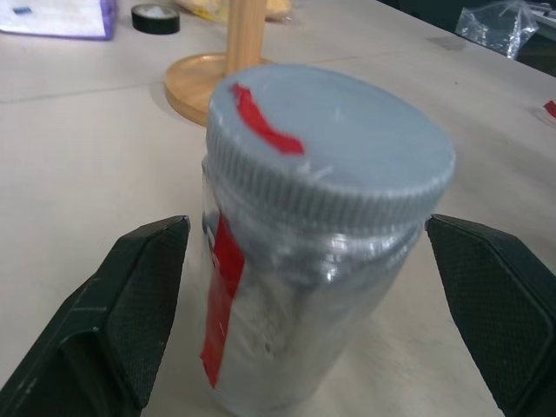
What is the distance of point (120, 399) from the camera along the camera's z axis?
0.064m

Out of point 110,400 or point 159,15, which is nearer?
point 110,400

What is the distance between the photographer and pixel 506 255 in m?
0.068

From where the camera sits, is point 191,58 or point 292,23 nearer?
point 191,58

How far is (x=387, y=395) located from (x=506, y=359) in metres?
0.076

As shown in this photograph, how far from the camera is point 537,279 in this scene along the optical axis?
0.064 meters

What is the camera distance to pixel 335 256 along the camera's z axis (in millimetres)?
67

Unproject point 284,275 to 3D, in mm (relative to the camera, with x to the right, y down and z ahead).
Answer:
(1, 13, 67)

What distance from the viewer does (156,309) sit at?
73mm

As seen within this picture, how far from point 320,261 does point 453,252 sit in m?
0.040

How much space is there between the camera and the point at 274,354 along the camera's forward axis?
88 mm

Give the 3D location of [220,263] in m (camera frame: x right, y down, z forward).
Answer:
(-0.013, 0.012, 0.078)

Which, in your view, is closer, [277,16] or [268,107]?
[268,107]

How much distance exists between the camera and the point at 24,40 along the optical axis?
33.2 cm

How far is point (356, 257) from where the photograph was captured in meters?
0.071

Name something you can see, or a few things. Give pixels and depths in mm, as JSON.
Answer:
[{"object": "red keychain", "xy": [223, 296], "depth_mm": 84}, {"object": "grey screw lid", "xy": [334, 138], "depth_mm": 61}]

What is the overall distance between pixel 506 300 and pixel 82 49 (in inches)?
15.73

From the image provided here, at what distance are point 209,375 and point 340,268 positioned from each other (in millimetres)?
66
